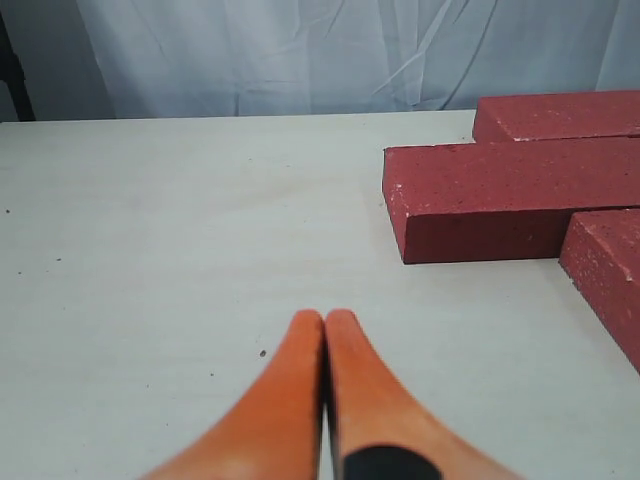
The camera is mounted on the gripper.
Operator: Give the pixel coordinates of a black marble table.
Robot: I can't answer that: there isn't a black marble table in the photo.
